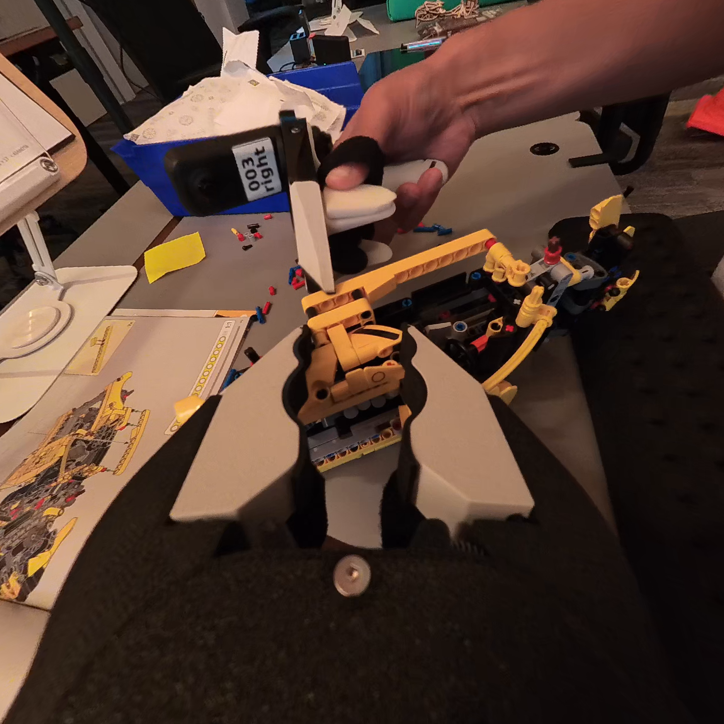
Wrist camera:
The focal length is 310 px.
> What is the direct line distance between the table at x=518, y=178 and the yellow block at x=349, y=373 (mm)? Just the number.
400
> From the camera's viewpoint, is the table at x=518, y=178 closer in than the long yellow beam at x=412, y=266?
No.
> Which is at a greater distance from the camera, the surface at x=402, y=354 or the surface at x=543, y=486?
surface at x=402, y=354
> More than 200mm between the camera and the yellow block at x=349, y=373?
No.
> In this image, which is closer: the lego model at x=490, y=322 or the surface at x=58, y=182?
lego model at x=490, y=322
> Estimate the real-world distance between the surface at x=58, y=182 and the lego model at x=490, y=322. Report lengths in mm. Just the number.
427
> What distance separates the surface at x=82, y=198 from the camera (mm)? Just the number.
2322
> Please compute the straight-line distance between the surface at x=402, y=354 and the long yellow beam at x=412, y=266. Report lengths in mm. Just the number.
51
